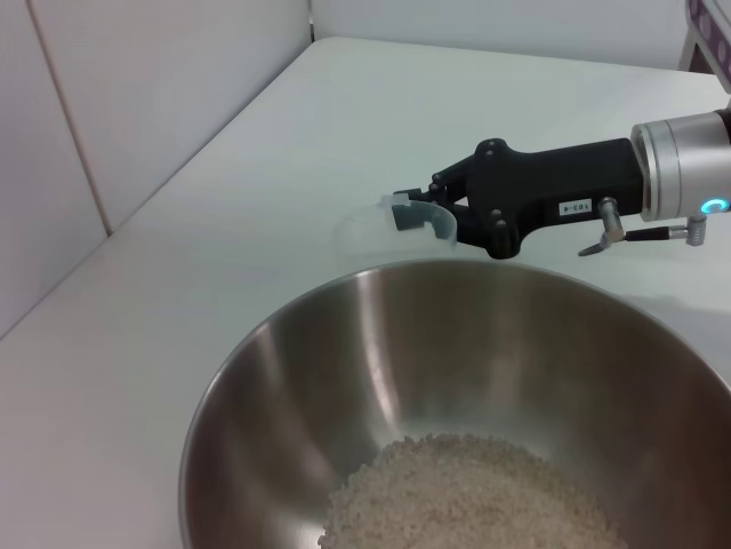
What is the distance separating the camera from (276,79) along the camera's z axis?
27.83 inches

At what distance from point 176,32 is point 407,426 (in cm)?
36.8

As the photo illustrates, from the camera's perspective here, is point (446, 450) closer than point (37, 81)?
Yes

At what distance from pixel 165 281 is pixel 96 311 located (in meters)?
0.048

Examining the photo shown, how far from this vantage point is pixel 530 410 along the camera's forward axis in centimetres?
35.8

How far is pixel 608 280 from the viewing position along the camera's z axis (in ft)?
1.503

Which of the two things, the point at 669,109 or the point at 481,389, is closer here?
the point at 481,389

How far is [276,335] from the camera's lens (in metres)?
0.320

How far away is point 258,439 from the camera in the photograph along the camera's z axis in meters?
0.313

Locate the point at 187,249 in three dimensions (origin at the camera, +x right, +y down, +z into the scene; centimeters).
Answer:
(-12.3, -2.0, 50.7)

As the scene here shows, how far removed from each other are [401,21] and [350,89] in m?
0.124

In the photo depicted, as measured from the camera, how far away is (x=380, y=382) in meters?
0.360

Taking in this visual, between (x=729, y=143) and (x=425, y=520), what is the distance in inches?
9.35

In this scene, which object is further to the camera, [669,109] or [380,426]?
[669,109]

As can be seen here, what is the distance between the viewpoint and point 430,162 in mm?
577

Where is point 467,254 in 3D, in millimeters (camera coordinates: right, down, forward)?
(76, -16, 483)

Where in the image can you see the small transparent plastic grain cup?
[383,228]

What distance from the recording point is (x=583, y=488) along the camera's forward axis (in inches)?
13.30
